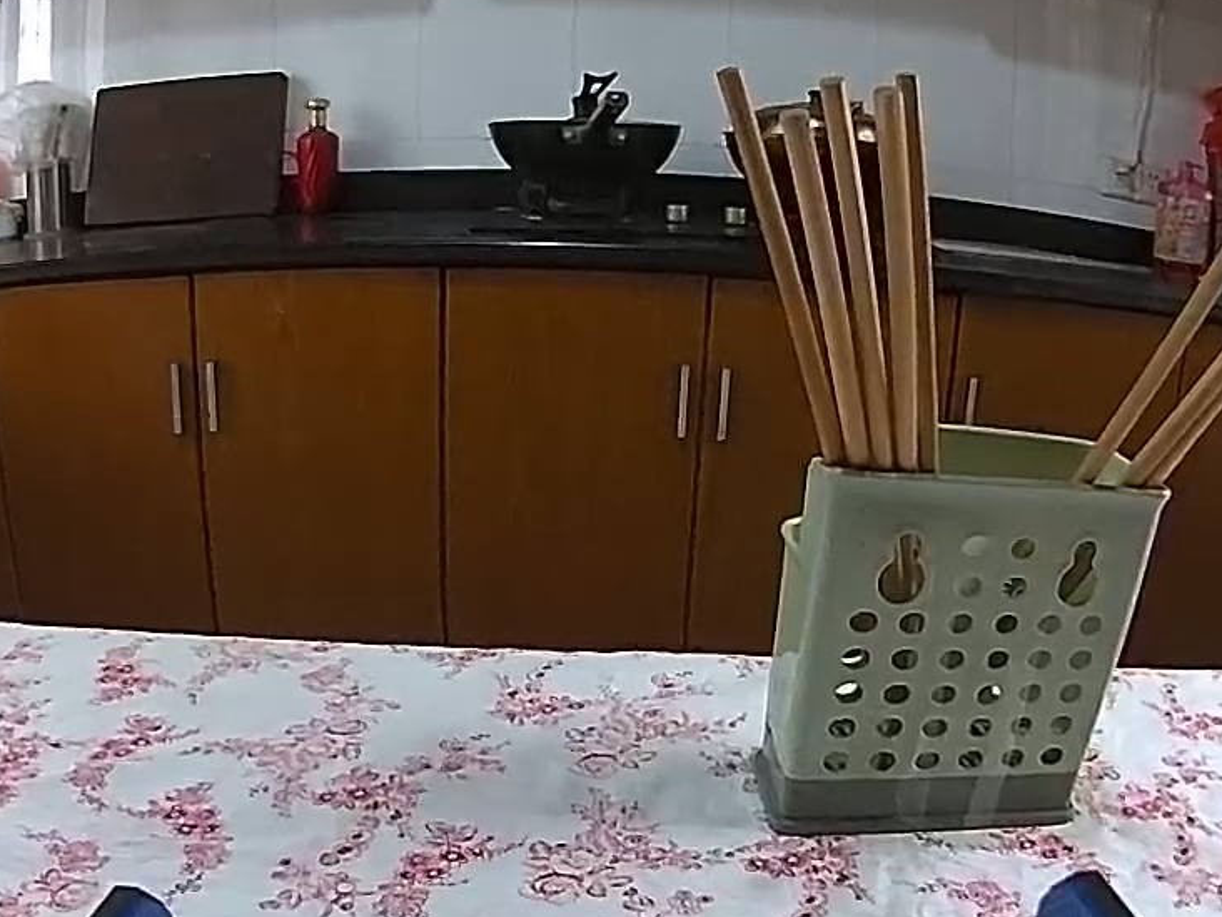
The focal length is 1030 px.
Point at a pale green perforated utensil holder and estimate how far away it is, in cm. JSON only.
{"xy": [959, 605], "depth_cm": 33.5}
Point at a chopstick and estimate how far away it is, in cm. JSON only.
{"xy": [1217, 386], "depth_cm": 29.2}
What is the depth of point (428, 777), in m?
0.390
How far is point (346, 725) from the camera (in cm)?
41.8
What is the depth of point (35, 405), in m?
1.415
